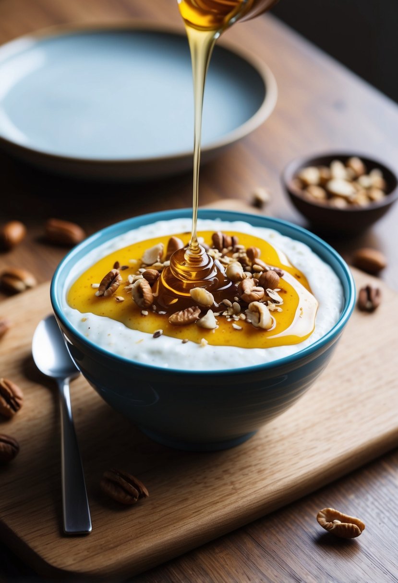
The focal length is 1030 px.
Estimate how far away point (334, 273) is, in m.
0.560
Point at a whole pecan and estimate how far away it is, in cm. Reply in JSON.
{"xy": [122, 486], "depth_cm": 51.7}
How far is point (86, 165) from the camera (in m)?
0.713
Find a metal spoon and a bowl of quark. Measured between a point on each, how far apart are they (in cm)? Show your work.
Metal spoon: at (70, 453), depth ≈ 53.4 cm
Bowl of quark: at (188, 388), depth ≈ 48.6 cm
Gap across the image ≈ 7.2 cm
Depth gap = 53.4 − 48.6 = 4.8 cm
Total distance = √(gap across the image² + depth gap²) = √(7.2² + 4.8²) = 8.7 cm
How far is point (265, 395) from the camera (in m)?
0.498
